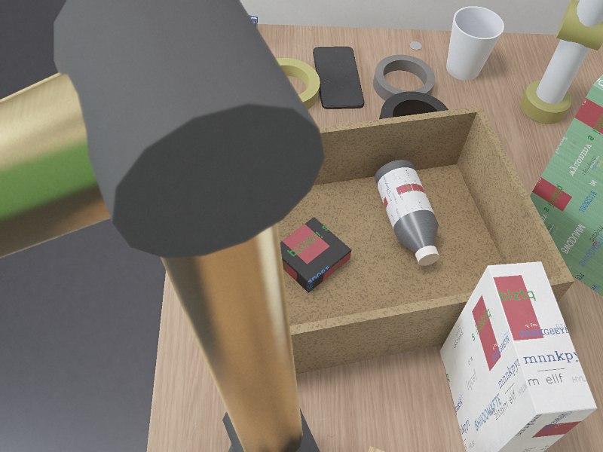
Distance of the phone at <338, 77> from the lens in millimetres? approx. 1147 mm
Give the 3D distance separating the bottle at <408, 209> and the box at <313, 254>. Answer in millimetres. approx. 147 mm
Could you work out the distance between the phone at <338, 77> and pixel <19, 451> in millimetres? approx. 1154 mm
